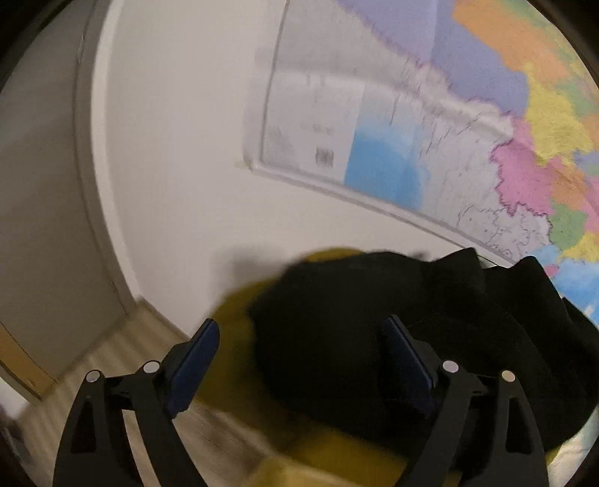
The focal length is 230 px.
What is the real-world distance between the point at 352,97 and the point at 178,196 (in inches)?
17.74

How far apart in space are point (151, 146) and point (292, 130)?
41.0 cm

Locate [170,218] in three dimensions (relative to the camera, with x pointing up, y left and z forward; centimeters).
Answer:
(10.6, 35.1, 55.8)

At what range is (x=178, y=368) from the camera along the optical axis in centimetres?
7.4

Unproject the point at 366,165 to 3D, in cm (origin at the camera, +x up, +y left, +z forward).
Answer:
(12.3, -9.0, 28.5)

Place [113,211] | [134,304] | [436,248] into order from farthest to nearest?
1. [134,304]
2. [113,211]
3. [436,248]

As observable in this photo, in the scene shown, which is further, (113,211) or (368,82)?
(113,211)

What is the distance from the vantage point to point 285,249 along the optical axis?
42.3 cm

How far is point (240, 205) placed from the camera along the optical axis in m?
0.421

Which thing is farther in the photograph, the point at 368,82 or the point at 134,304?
the point at 134,304

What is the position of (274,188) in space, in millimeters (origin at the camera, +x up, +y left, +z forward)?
(112, 41, 369)

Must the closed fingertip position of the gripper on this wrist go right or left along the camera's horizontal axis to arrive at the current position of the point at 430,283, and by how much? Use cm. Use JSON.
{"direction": "right", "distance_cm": 12.6}

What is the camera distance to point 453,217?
0.849ft

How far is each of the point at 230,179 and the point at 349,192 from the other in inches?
8.71

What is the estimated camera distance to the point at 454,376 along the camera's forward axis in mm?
62

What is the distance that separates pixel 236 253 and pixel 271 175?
20.6 cm

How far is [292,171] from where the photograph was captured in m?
0.340

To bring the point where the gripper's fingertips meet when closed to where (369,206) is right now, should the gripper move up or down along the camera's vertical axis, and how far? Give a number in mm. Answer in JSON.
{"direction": "up", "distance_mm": 106}

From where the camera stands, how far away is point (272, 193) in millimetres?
377

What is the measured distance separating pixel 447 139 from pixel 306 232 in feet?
0.853

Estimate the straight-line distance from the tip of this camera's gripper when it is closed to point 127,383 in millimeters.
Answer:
97

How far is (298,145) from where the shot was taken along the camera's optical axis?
313 millimetres

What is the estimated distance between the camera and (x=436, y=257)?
0.292 meters

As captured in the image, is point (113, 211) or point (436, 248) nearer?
point (436, 248)

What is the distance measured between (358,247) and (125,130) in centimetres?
72.5

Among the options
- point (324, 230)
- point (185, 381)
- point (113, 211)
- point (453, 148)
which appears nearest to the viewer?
point (185, 381)

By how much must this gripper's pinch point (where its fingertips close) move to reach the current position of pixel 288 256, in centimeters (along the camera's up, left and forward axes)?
(3.7, 2.0, 29.8)
